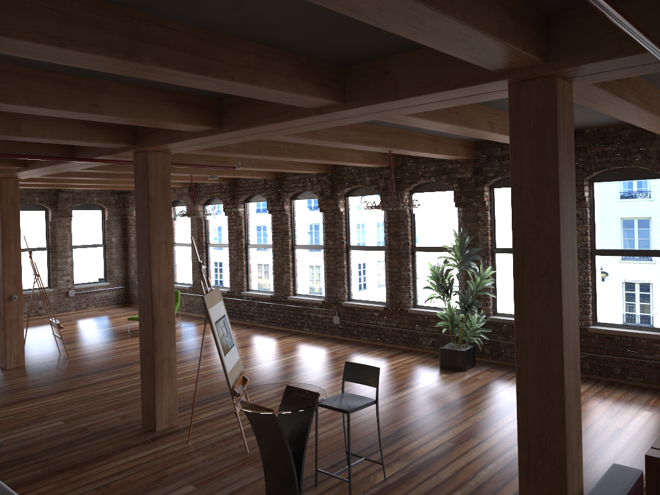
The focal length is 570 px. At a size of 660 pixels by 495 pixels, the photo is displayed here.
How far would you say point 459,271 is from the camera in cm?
831

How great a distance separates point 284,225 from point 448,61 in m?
8.38

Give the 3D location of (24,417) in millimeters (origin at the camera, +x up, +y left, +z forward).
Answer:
(-2361, 3673, 6871)

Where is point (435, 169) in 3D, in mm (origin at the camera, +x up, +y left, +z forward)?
(833, -1712, 9276)

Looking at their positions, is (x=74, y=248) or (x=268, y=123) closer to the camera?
(x=268, y=123)

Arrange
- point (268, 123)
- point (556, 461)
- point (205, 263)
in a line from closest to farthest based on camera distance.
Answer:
1. point (556, 461)
2. point (268, 123)
3. point (205, 263)

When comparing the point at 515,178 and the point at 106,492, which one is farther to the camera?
the point at 106,492

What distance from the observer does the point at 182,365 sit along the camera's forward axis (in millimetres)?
9132

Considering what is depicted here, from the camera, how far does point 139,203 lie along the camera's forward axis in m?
6.34

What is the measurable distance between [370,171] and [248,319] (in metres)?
4.61

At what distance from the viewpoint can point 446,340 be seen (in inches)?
365

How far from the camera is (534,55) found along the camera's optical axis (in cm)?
306

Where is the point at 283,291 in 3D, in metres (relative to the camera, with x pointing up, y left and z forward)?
(-1.44, 0.96, 11.77)

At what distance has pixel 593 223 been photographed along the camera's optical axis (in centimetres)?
789

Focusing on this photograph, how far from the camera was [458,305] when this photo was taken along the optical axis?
8440mm

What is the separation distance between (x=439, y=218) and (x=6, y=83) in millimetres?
7012

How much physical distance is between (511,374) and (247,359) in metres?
4.14

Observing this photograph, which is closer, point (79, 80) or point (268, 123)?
point (79, 80)

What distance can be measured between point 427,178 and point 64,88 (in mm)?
6338

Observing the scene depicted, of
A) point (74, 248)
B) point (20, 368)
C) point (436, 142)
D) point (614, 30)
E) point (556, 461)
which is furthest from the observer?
point (74, 248)

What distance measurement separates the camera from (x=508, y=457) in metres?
5.34

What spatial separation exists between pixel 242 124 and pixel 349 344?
6.21 metres

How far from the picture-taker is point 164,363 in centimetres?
633
